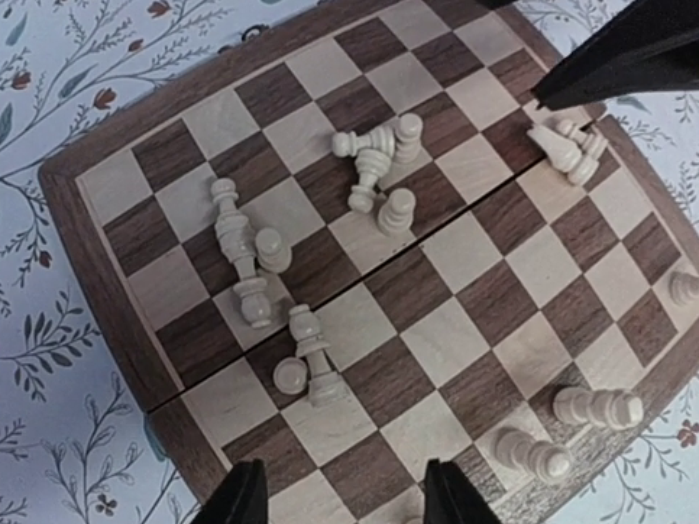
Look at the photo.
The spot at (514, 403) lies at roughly 20.8 cm from the camera.
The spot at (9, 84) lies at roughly 26.2 cm from the camera.
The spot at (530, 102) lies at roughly 24.3 cm from the camera.
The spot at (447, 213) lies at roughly 22.6 cm from the camera.
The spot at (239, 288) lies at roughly 20.1 cm from the camera.
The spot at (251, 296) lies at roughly 20.0 cm from the camera.
